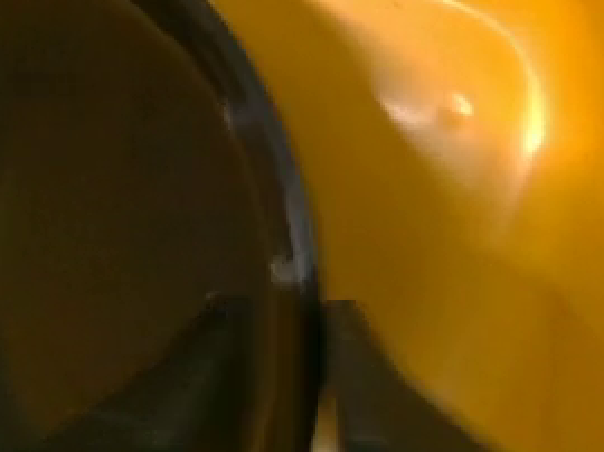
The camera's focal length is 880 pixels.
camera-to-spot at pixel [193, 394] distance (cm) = 9.9
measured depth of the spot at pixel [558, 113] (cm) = 19.7
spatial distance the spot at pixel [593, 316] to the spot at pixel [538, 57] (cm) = 6.3
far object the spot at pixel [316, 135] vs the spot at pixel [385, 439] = spot at pixel [316, 135]
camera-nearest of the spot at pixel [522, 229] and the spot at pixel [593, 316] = spot at pixel [593, 316]
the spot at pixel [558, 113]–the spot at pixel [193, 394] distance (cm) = 12.8
